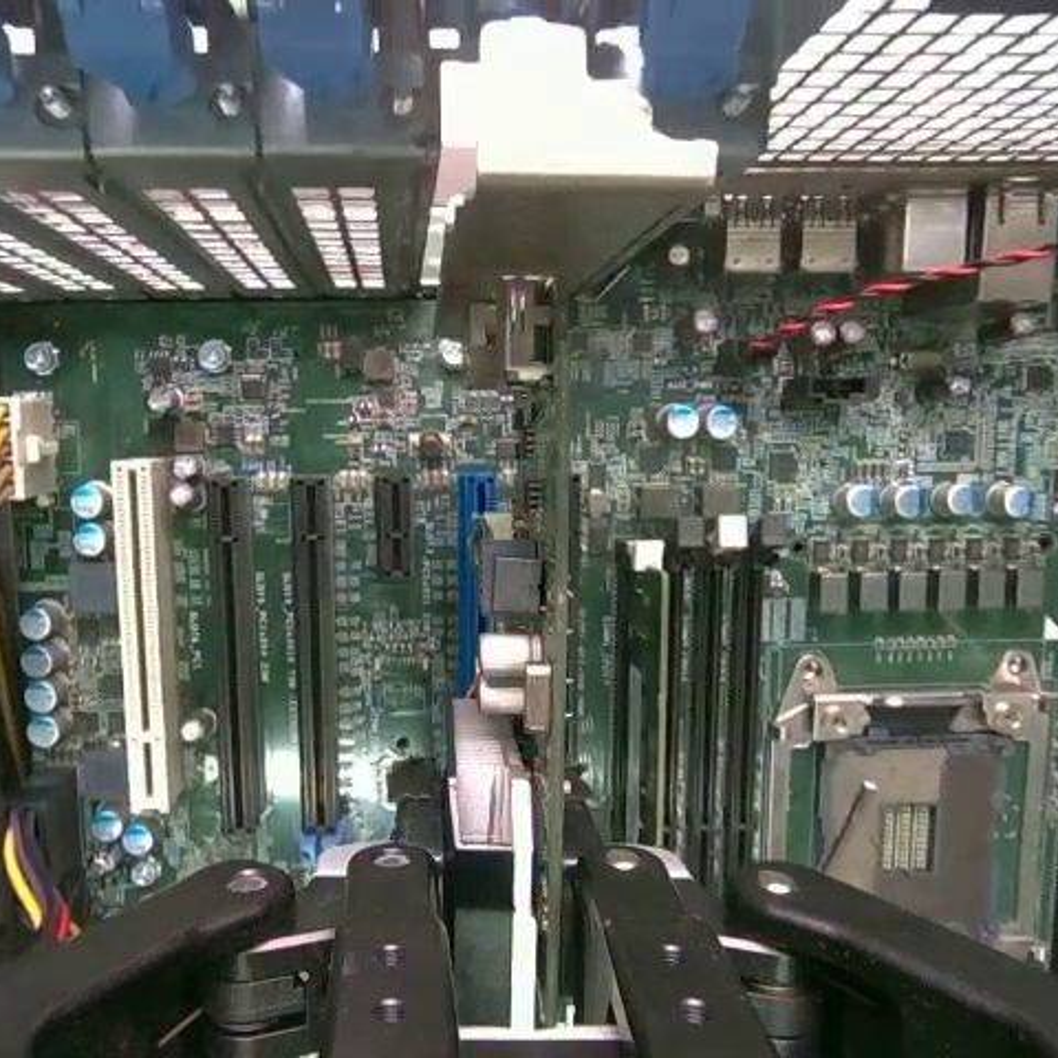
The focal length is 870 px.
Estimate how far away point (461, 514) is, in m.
0.212
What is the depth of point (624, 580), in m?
0.216
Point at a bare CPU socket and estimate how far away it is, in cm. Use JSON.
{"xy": [904, 805], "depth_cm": 23.1}
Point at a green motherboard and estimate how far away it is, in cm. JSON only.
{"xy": [289, 422], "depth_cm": 21.5}
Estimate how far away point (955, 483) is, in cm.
22.2
